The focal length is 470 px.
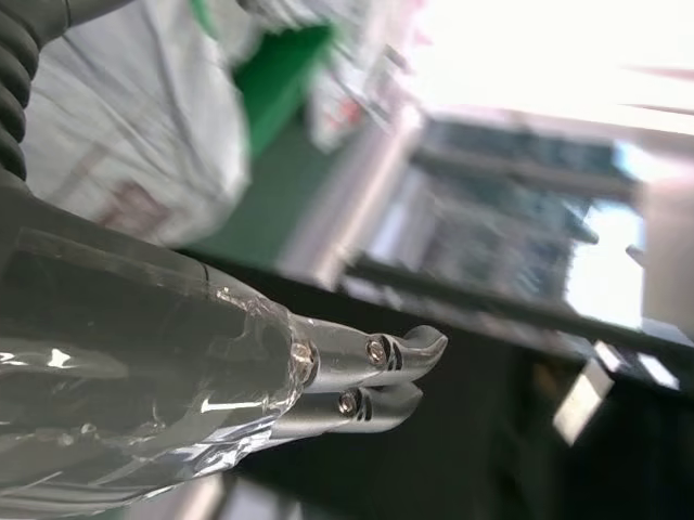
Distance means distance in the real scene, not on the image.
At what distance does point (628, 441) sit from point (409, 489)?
0.387 ft

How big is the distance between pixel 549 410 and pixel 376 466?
10.1 centimetres

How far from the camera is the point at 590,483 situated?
0.770 ft

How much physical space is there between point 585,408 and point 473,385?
0.060 meters

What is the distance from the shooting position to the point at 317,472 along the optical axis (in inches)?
9.93

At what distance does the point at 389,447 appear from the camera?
0.256 meters

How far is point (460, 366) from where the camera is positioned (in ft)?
0.924

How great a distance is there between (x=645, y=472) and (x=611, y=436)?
0.071 ft

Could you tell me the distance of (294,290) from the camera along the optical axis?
1.094ft

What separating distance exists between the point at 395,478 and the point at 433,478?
20 mm

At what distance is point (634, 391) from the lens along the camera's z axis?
26.1cm

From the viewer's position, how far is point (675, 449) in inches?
9.48

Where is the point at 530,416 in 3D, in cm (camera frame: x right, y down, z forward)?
(10.2, 8.7, 25.8)

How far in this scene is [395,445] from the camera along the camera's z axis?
25.6 cm

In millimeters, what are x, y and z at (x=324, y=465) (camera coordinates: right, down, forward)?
(-12, 113, 255)

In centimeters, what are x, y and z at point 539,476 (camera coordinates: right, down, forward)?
(9.9, 11.2, 23.9)

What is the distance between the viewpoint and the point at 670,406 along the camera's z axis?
0.254 m
